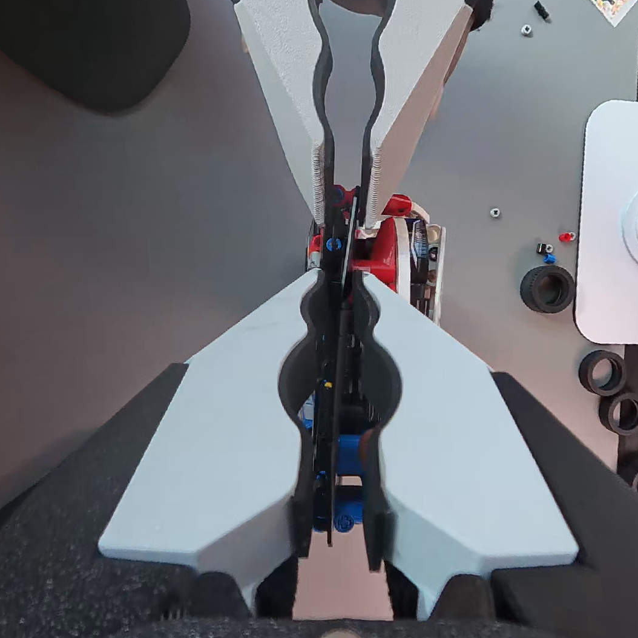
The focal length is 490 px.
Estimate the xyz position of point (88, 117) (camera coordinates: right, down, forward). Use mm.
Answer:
(-182, -161, 400)

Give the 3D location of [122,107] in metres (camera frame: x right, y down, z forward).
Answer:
(-0.154, -0.168, 0.396)

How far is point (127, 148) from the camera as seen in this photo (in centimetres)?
40.5

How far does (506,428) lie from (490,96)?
43.0 centimetres

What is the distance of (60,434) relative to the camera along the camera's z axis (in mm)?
416

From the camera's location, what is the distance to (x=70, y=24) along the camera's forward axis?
0.378 metres

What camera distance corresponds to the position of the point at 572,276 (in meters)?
0.429

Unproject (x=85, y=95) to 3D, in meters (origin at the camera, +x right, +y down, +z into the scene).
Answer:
(-0.180, -0.174, 0.389)

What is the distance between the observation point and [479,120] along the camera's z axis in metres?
0.431

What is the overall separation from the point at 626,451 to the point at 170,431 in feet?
1.710

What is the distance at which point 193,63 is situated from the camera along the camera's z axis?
40.5cm

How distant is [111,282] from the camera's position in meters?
0.411

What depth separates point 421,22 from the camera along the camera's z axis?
129 mm

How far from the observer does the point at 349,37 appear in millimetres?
415

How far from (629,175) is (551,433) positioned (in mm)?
471
